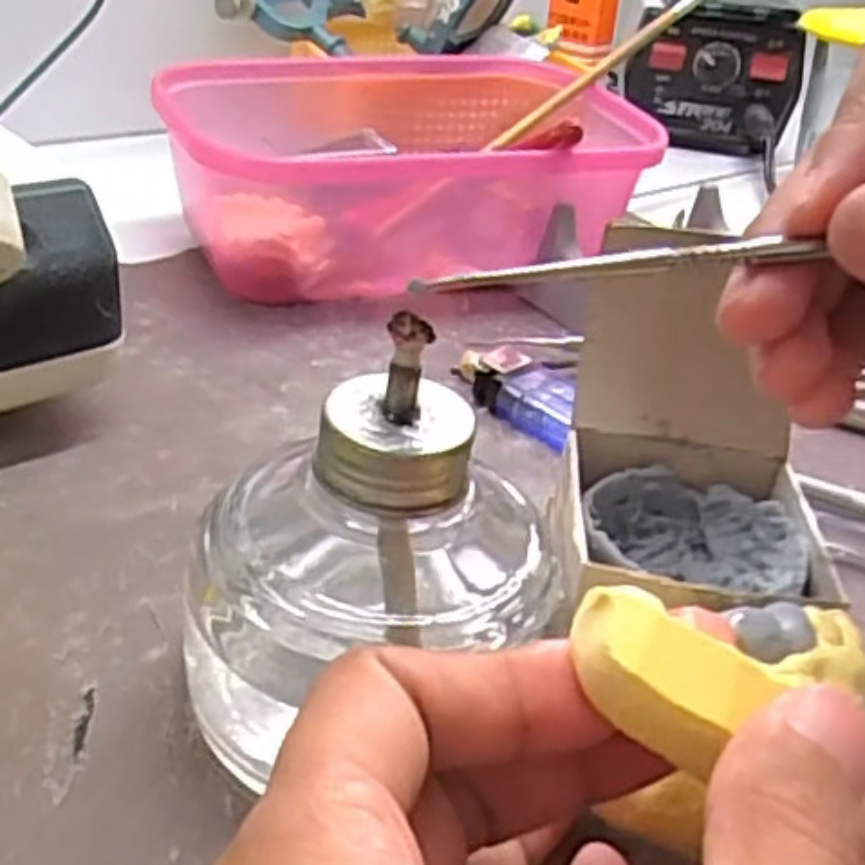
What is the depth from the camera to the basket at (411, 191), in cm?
42.9
